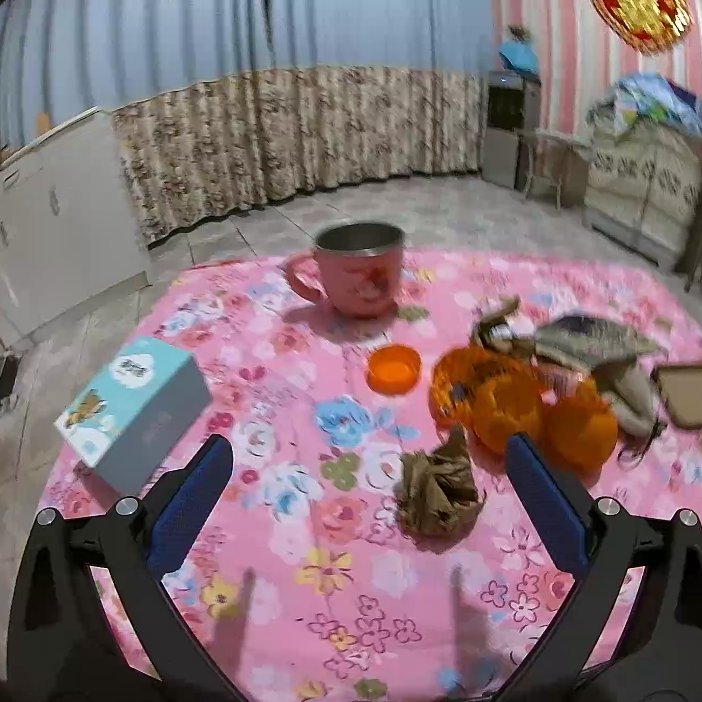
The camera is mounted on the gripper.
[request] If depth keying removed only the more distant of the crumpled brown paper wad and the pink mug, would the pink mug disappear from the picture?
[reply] yes
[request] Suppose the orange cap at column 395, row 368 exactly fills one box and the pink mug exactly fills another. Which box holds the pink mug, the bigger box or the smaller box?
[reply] the bigger box
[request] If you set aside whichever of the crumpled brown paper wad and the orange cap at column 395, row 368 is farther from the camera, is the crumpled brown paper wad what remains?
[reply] yes
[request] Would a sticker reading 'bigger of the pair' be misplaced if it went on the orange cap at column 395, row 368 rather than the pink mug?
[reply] yes
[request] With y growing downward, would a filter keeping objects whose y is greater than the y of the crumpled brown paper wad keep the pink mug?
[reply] no
